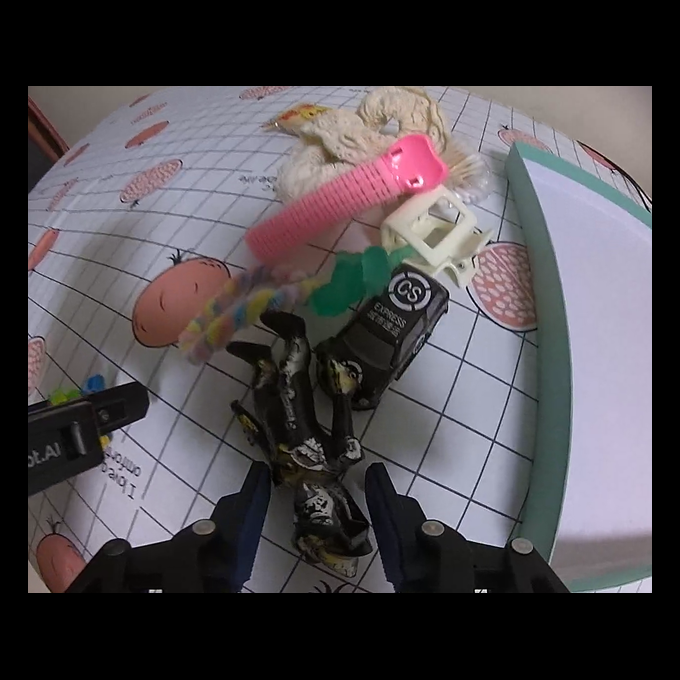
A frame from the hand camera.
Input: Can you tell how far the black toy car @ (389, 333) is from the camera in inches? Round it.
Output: 5 inches
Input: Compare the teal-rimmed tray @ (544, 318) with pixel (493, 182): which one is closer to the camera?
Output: the teal-rimmed tray @ (544, 318)
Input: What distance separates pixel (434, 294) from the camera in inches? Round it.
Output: 5 inches
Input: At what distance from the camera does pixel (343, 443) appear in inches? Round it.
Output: 4 inches
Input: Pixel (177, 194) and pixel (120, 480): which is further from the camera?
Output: pixel (177, 194)
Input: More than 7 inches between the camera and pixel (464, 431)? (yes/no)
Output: no
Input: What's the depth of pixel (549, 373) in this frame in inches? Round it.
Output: 5 inches
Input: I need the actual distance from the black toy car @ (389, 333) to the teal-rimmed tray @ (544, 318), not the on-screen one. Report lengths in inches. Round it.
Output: 4 inches
